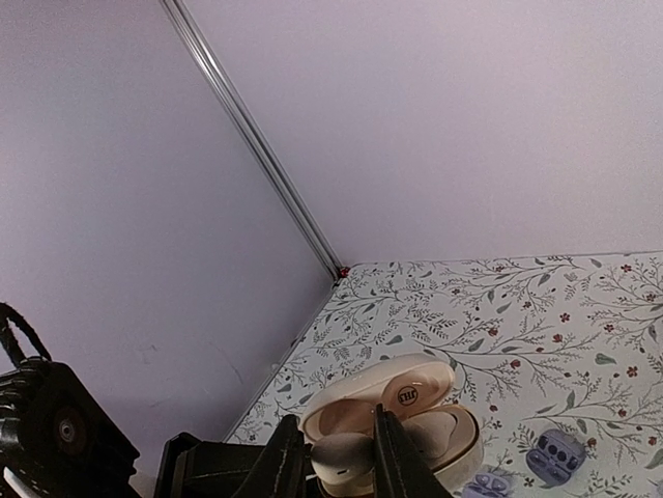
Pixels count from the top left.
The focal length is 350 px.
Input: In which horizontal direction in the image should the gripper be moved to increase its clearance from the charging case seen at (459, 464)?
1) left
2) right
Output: 1) left
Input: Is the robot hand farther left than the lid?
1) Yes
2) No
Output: 1) Yes
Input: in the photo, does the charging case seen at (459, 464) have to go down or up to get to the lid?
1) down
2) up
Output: 2) up
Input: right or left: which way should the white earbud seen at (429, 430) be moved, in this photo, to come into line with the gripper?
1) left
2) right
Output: 1) left
